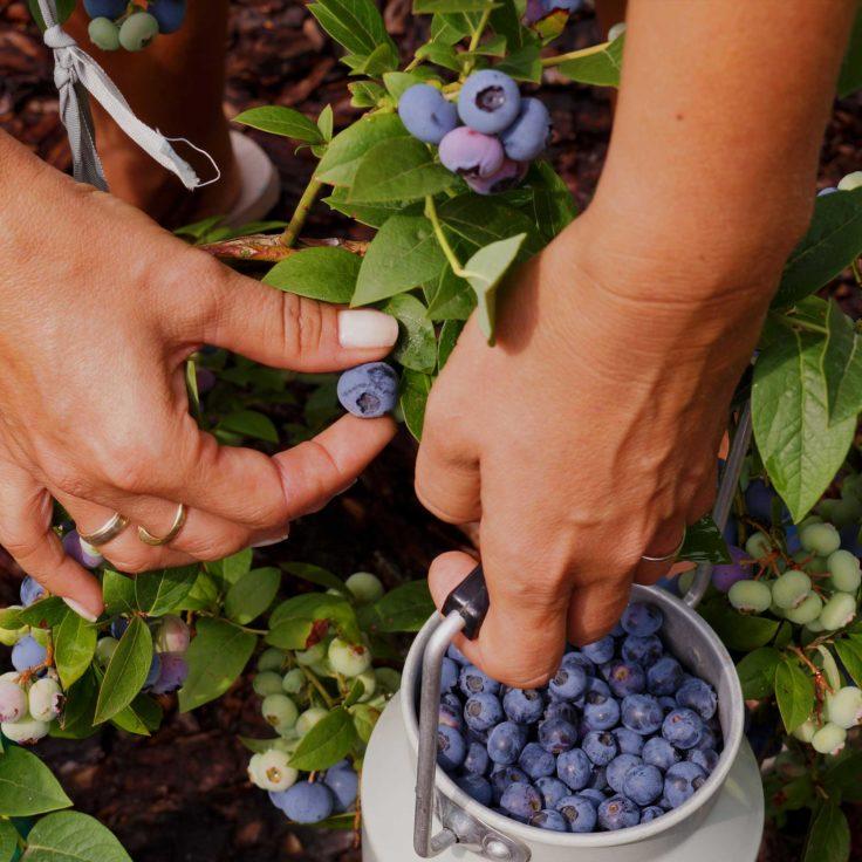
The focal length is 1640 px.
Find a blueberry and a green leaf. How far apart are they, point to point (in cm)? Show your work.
Blueberry: at (488, 101), depth ~ 42.7 cm
Green leaf: at (796, 422), depth ~ 46.9 cm
Offset in the image plane ~ 12.2 cm
Depth offset = 46.9 - 42.7 = 4.2 cm
Straight-line distance = sqrt(offset in the image plane**2 + depth offset**2) = sqrt(12.2**2 + 4.2**2) = 12.9 cm
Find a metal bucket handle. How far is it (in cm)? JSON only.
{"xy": [470, 623], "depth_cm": 47.7}
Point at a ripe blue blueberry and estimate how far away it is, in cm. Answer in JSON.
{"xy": [527, 131], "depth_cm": 43.0}
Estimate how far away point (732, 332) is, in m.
0.426
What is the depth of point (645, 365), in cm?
42.2
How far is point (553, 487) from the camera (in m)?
0.442
